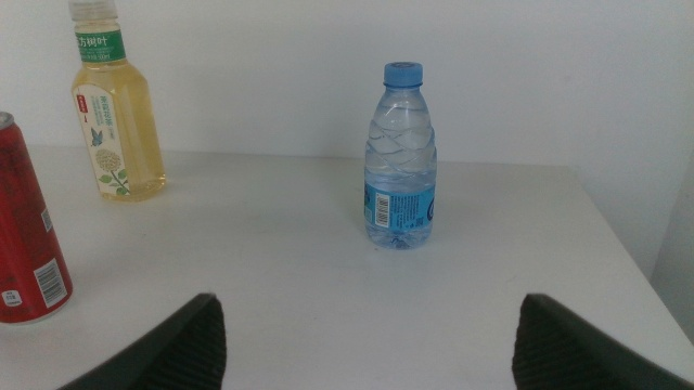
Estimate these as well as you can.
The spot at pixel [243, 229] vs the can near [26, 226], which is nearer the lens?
The can near [26, 226]
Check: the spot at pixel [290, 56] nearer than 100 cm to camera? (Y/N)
Y
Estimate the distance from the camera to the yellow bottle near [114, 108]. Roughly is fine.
Approximately 49 cm
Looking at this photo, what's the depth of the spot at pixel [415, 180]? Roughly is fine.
Approximately 42 cm
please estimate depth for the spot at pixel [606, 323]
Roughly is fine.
Approximately 36 cm
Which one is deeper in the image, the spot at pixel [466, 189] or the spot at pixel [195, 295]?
The spot at pixel [466, 189]
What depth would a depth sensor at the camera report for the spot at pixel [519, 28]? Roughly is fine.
Approximately 56 cm
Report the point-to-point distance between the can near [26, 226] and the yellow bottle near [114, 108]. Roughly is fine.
Approximately 19 cm
